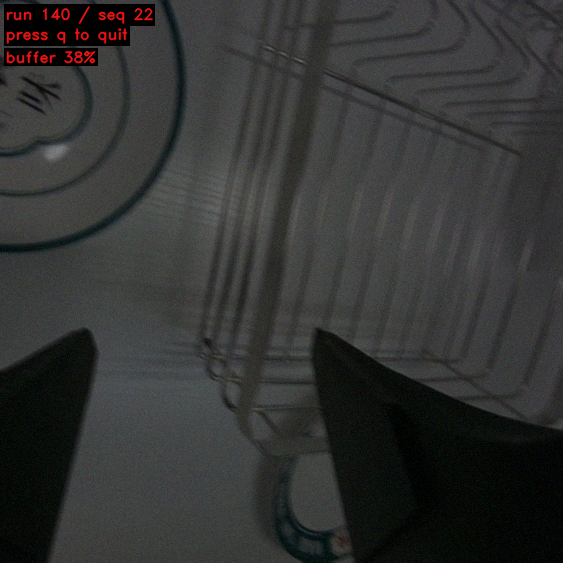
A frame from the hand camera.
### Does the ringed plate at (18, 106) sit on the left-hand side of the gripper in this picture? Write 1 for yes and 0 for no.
1

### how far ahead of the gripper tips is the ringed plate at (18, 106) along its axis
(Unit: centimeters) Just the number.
14.1

